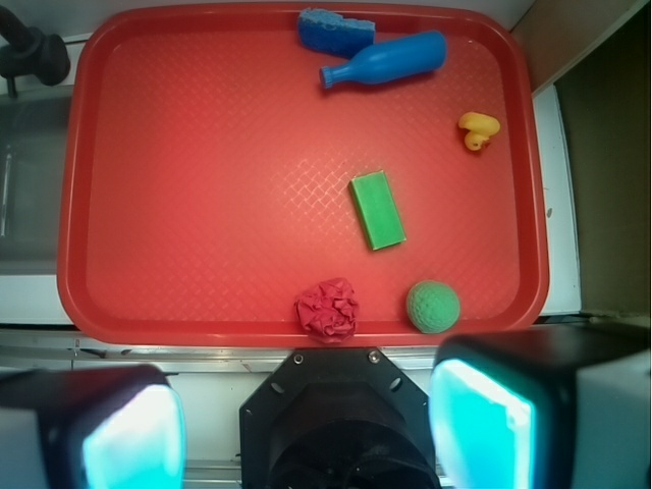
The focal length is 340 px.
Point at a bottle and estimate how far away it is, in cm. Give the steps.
Pixel: (420, 53)
Edge pixels: (321, 77), (446, 47)
Apparent span = √((446 - 321)² + (77 - 47)²) = 129 px
Real span ≈ 11.5 cm
Distance from the camera = focal length · real span / apparent span = 340 · 11.5 / 129 = 30.3 cm
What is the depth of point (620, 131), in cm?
25.4
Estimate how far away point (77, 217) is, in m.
0.282
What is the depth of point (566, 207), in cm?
31.3
